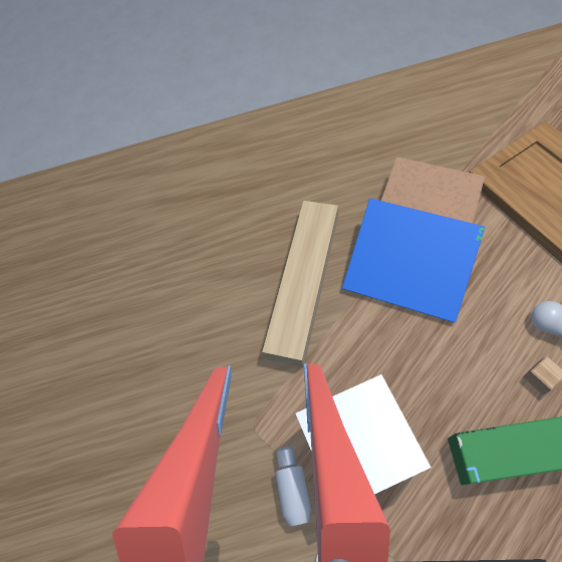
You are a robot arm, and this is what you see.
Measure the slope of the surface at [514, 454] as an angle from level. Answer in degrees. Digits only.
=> 0
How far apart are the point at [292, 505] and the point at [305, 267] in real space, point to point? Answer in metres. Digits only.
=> 0.174
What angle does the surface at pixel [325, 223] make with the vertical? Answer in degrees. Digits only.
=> 90
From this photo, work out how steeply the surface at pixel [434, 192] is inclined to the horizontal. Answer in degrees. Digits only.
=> 0
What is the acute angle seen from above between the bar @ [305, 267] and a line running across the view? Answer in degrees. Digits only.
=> 76
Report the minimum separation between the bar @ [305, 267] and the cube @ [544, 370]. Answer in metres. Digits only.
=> 0.158
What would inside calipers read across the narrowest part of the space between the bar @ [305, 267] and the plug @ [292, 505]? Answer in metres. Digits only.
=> 0.060
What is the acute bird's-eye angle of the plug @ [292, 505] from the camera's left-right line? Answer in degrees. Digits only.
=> 79
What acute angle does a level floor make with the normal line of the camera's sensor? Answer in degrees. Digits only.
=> 63
